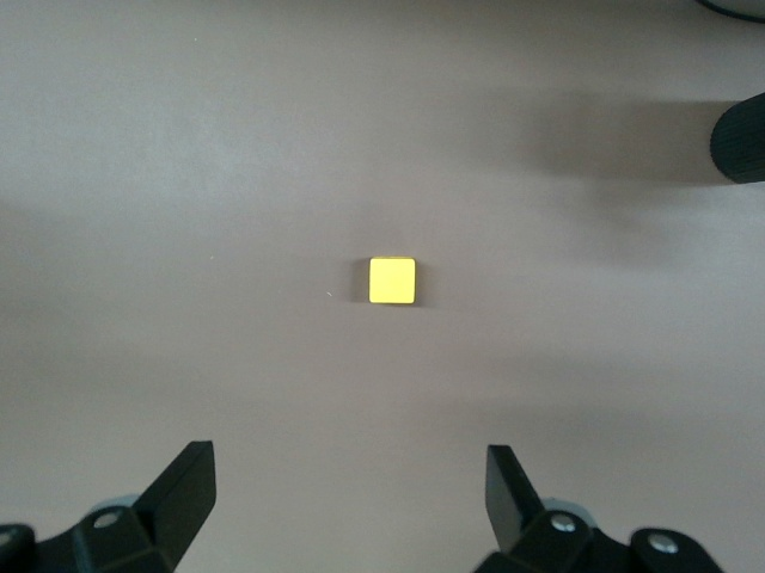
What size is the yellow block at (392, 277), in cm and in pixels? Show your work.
Real size ≈ 5.1 cm
Edge pixels: (392, 257), (392, 302)
Size in the image = 302 − 257 = 45 px
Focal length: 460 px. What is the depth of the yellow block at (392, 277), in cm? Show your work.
Distance = focal length × real size / size in the image = 460 × 5.1 / 45 = 52.1 cm
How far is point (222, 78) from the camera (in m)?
0.54
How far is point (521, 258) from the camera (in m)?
0.56
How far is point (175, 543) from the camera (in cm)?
12.4
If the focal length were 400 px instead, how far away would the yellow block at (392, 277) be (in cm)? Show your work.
Distance = focal length × real size / size in the image = 400 × 5.1 / 45 = 45.3 cm
